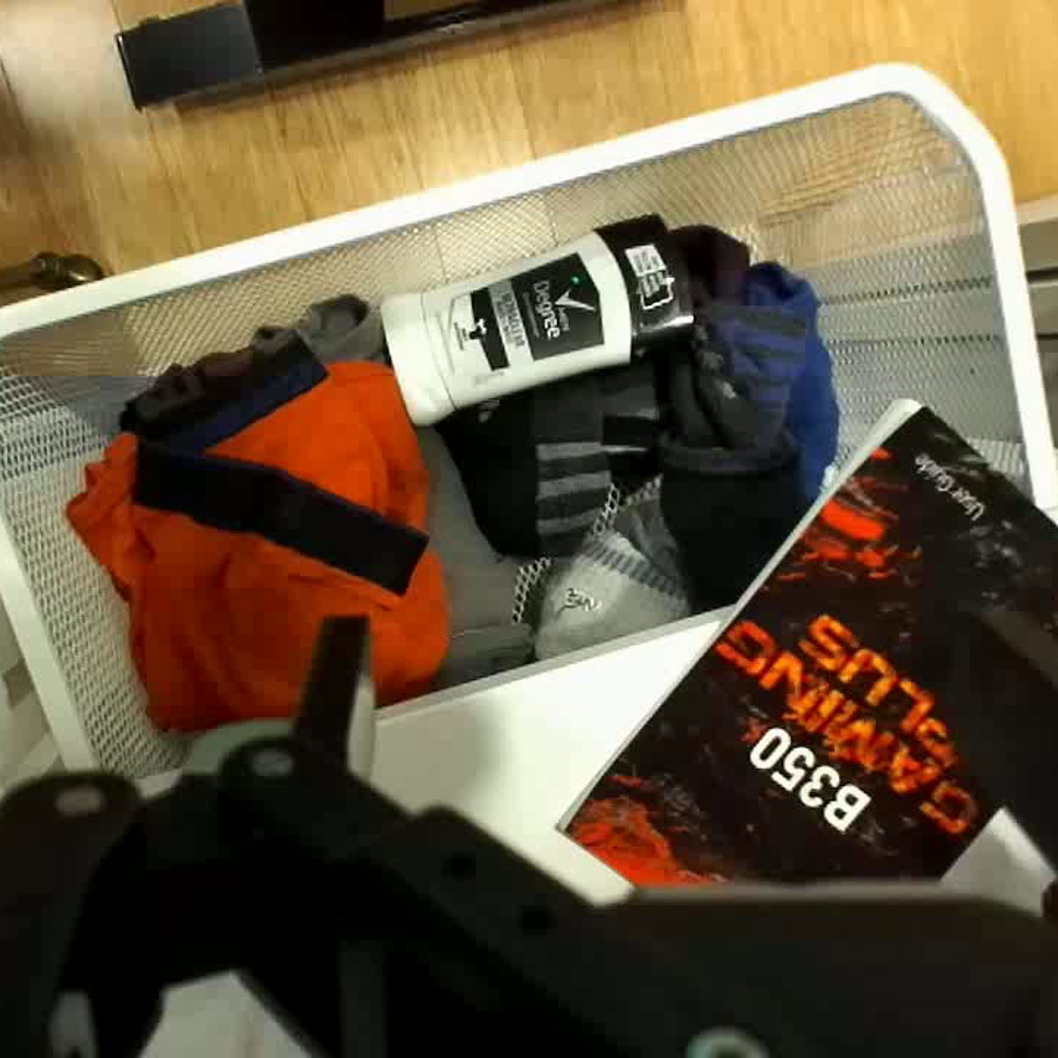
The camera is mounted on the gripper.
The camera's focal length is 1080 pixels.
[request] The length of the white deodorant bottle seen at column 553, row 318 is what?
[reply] about 0.145 m
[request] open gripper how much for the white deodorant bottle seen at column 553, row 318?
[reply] about 0.060 m
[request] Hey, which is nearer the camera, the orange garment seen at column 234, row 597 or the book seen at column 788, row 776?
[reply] the book
